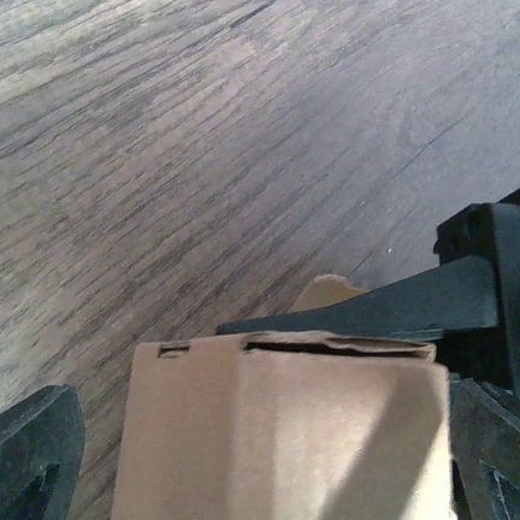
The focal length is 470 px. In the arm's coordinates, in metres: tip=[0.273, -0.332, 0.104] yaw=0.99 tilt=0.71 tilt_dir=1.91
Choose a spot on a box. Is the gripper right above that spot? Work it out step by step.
Box: pixel (266, 427)
Spot straight below the gripper: (267, 411)
Error right in the image ≈ -0.003 m
Error up in the image ≈ -0.001 m
Image right, in the arm's axes = (cos(yaw), sin(yaw)) = (cos(0.99), sin(0.99)) = (0.549, 0.836)
Image up, in the arm's axes = (-sin(yaw), cos(yaw)) = (-0.836, 0.549)
Move = error right * image right + error up * image up = -0.003 * (0.549, 0.836) + (-0.001) * (-0.836, 0.549) = (-0.001, -0.003) m
New position = tip + move = (0.273, -0.332) + (-0.001, -0.003) = (0.272, -0.335) m
Length of the move = sqrt((-0.001)^2 + (-0.003)^2) = 0.003 m
Lined up (within 0.02 m)? 0.003 < 0.02, so yes
